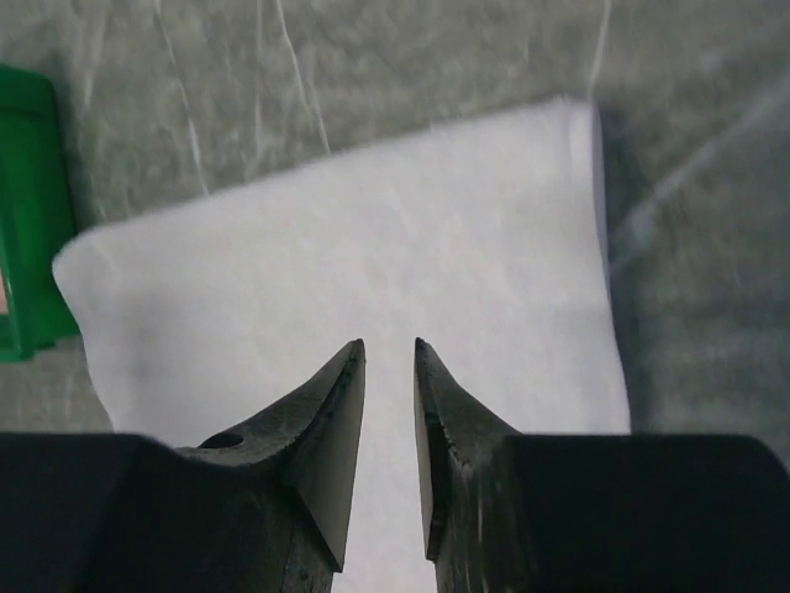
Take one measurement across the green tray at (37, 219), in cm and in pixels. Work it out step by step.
True span ≈ 22.4 cm
Opposite edges: (38, 75), (38, 349)
Apparent span = 349 - 75 = 274 px
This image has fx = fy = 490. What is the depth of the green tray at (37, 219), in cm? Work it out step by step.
Distance from the camera = focal length · true span / apparent span = 490 · 22.4 / 274 = 40.1 cm
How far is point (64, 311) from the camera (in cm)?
39.5
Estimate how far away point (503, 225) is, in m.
0.234
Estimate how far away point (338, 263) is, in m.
0.283
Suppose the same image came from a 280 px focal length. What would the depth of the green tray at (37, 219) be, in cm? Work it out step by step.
Distance from the camera = focal length · true span / apparent span = 280 · 22.4 / 274 = 22.9 cm
